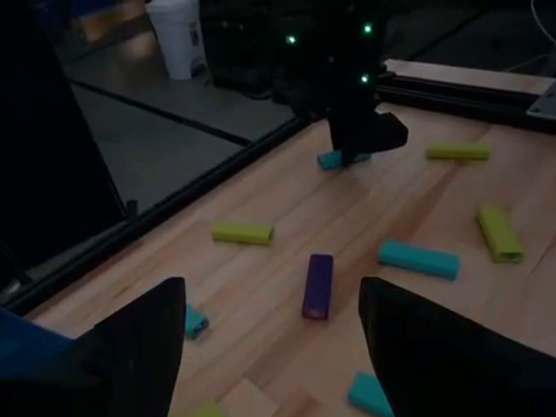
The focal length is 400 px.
To pan the camera from the green block at (503, 242) toward the small purple block at (321, 262), which way should it not turn, left or right?
right
If you push the small purple block at (321, 262) sideways from its left side, as seen from the camera, does it move toward the gripper or away from the gripper?
away from the gripper
From the camera's view, does the green block at (503, 242) add to the count of things on the gripper's left side?
no
